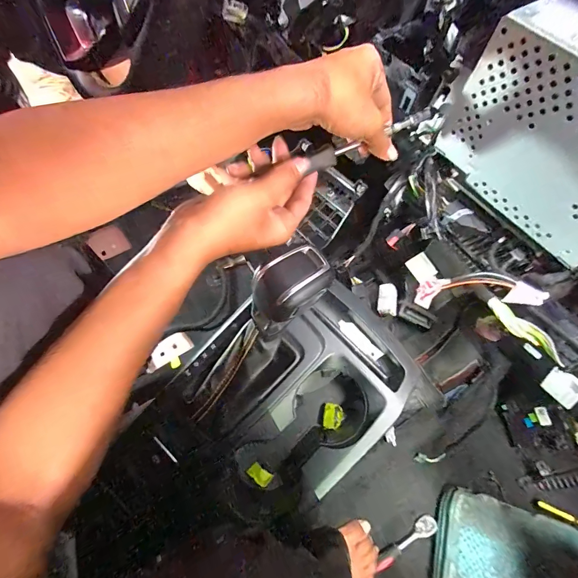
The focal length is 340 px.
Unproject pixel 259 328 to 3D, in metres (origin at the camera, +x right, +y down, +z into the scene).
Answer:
(-0.029, 0.040, 0.343)

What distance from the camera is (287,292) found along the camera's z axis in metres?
0.286

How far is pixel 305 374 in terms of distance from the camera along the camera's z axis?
15.33 inches

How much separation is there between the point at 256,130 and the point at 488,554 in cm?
75.1

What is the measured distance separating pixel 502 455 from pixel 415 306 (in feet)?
1.355

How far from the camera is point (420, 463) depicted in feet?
2.088

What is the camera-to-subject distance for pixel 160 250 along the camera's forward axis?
0.285 metres

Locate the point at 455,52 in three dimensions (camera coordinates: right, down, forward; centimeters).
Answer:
(16.4, -23.3, 33.8)

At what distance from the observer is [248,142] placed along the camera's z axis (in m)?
0.280

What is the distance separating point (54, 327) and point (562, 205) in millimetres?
459

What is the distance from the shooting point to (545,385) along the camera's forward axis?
344 millimetres

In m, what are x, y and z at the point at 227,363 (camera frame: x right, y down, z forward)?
(-0.067, 0.081, 0.374)

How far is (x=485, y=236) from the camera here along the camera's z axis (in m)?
0.382

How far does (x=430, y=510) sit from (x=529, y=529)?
0.547 feet

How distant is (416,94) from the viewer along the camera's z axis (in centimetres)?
37.0

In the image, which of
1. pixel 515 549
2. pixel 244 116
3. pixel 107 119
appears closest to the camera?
pixel 107 119

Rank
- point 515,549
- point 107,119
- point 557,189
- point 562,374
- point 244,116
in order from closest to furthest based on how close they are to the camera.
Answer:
1. point 107,119
2. point 244,116
3. point 557,189
4. point 562,374
5. point 515,549

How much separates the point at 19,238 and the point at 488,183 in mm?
401

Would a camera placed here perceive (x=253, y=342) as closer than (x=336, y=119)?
No

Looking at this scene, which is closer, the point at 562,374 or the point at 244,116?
the point at 244,116

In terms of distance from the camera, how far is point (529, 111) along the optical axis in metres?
0.280

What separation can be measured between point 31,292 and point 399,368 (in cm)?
39.7

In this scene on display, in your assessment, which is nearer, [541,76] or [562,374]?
[541,76]
